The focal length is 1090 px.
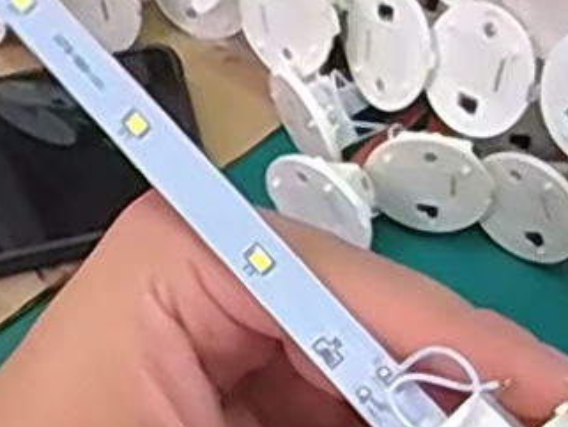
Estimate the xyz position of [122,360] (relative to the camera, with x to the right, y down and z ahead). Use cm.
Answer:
(-2.8, 2.5, 18.8)

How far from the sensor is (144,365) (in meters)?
0.19

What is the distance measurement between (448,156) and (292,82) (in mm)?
61

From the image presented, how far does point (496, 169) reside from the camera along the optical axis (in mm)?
328

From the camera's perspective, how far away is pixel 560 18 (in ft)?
1.01

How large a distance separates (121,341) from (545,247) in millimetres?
180

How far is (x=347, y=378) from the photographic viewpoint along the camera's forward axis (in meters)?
0.17

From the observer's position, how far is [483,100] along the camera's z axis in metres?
0.33

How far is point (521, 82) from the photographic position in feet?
1.04

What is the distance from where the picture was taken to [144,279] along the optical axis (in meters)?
0.19

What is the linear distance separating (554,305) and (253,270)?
0.18 m

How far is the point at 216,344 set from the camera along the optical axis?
19.2cm

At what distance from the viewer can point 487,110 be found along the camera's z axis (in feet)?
1.07

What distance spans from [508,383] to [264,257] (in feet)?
0.15

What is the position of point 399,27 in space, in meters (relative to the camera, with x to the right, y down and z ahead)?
(0.036, -0.057, 0.340)

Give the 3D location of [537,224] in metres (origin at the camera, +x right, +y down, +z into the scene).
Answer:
(0.078, 0.003, 0.331)
